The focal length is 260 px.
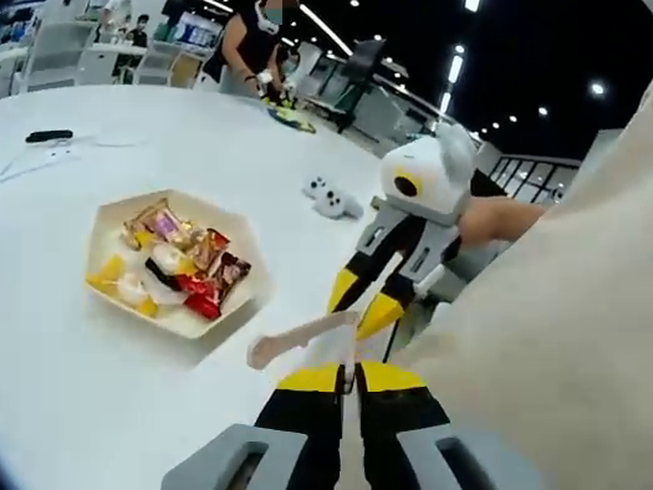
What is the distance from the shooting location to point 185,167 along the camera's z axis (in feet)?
1.429

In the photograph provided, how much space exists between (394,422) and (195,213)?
1.115ft

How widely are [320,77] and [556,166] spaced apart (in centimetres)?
522.4

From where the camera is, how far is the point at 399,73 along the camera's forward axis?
466.3cm

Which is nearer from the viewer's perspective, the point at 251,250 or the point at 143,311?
the point at 143,311

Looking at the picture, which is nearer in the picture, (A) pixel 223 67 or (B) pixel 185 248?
(B) pixel 185 248

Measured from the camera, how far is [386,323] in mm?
213

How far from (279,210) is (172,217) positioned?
23.5 centimetres

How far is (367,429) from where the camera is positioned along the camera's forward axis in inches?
2.32

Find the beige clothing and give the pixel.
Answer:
(588, 332)

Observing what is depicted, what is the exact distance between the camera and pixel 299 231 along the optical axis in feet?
1.493

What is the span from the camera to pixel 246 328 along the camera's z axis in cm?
25.4

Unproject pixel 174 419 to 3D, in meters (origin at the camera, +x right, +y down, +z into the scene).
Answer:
(-0.119, 0.134, 0.145)

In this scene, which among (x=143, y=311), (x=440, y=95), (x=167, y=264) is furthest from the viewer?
(x=440, y=95)

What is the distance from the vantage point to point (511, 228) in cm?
26.6

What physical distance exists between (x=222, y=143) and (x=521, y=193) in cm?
558.5

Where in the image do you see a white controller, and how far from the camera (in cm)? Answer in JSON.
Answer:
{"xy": [333, 199], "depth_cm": 55.2}

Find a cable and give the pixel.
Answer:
(26, 171)

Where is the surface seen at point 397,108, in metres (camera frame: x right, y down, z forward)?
(1.467, -2.892, 4.932)

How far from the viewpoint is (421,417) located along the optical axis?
0.060 meters
